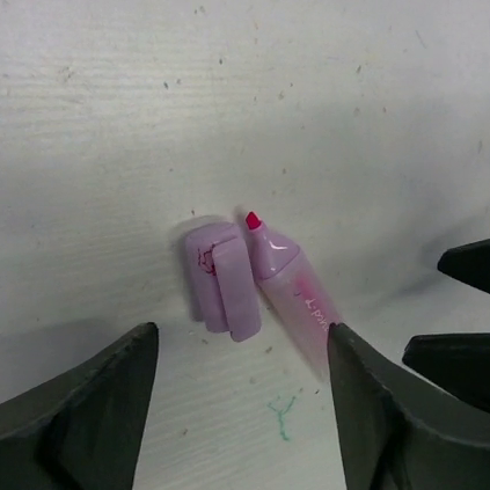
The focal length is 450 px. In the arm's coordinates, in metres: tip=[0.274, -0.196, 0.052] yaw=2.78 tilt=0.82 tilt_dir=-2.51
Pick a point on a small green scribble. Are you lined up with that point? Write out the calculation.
Small green scribble: pixel (282, 412)
Going straight down, the gripper lands at: (213, 307)
Offset right in the image ≈ 0.042 m
Offset up in the image ≈ -0.062 m
Image right, in the arm's axes = (cos(yaw), sin(yaw)) = (cos(2.78), sin(2.78)) = (-0.935, 0.354)
Image up, in the arm's axes = (-sin(yaw), cos(yaw)) = (-0.354, -0.935)
Move = offset right × image right + offset up × image up = 0.042 × (-0.935, 0.354) + (-0.062) × (-0.354, -0.935) = (-0.017, 0.073) m
Goal = tip + move = (0.274, -0.196) + (-0.017, 0.073) = (0.257, -0.123) m
Distance to move = √((-0.017)² + 0.073²) = 0.075 m
Lined up (within 0.02 m)? 0.075 ≥ 0.02, so no
